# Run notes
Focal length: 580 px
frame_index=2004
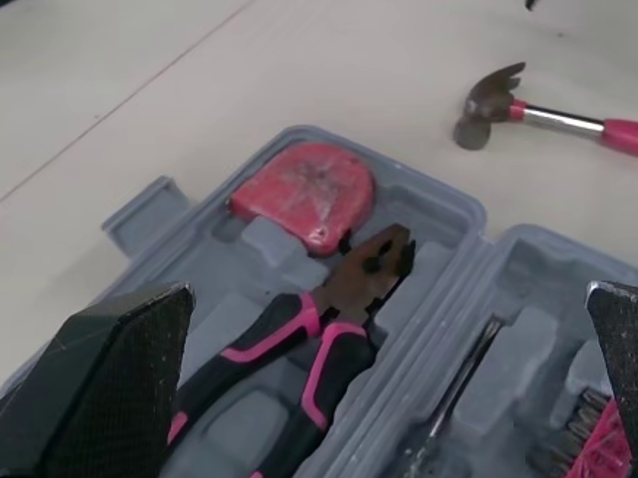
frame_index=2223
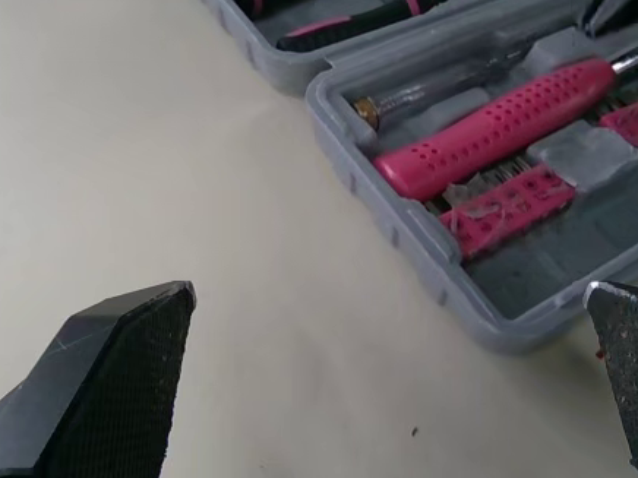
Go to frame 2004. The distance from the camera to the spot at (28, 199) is 322 millimeters.
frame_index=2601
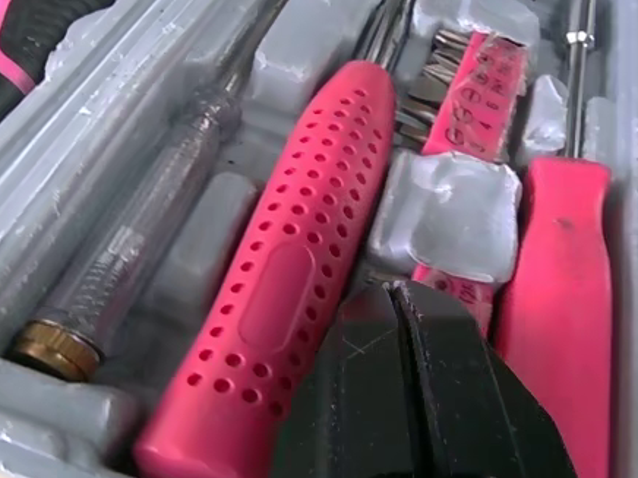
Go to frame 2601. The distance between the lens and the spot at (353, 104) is 130 millimeters.
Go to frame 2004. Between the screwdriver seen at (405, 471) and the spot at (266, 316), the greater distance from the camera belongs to the spot at (266, 316).
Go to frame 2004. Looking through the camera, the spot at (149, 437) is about 81 millimeters away.
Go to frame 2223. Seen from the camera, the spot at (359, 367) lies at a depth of 171 millimeters.
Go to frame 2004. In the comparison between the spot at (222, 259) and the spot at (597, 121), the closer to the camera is the spot at (222, 259).
